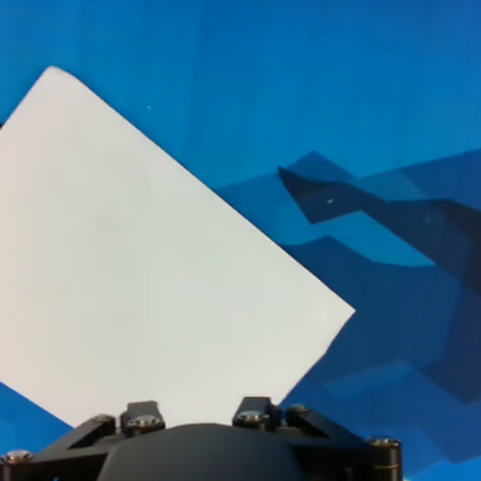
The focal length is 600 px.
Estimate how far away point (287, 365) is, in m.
0.497
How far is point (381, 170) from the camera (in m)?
0.468
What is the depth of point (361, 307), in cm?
49.5
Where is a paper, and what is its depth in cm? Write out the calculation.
Location: (85, 273)
Opposite edges: (37, 402), (204, 185)
Span in the image = sqrt((204 - 37)^2 + (402 - 185)^2) = 274 px
True span: about 21.0 cm
Distance from the camera = focal length * true span / span in the image = 600 * 21.0 / 274 = 46.0 cm
